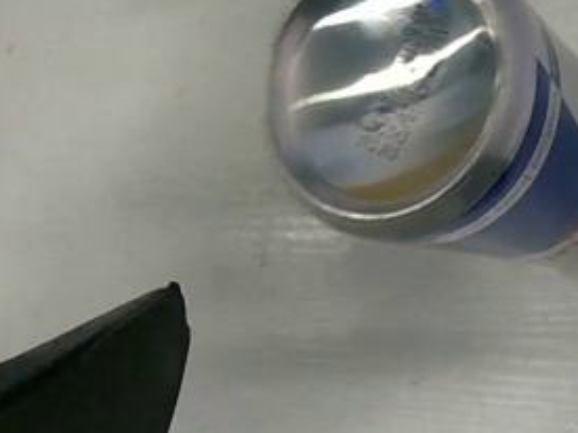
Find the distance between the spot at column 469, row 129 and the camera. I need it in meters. About 0.126 m
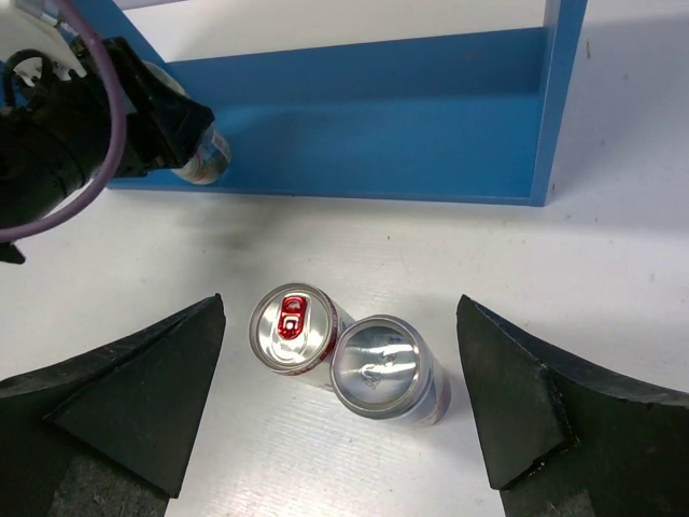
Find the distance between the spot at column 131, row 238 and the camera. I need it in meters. About 0.488 m
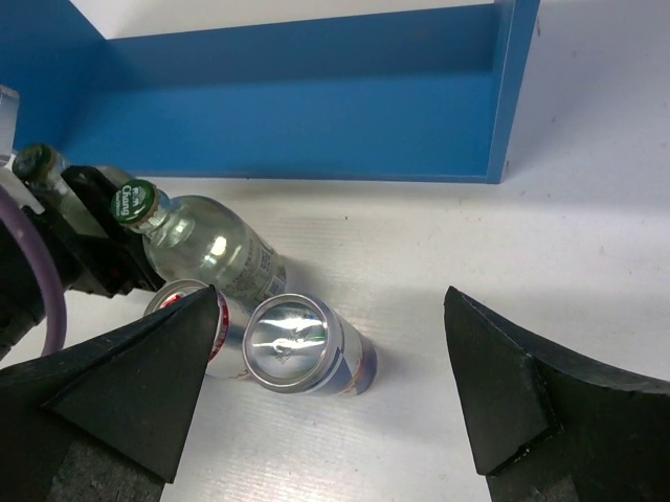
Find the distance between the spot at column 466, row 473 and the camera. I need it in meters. About 0.283 m
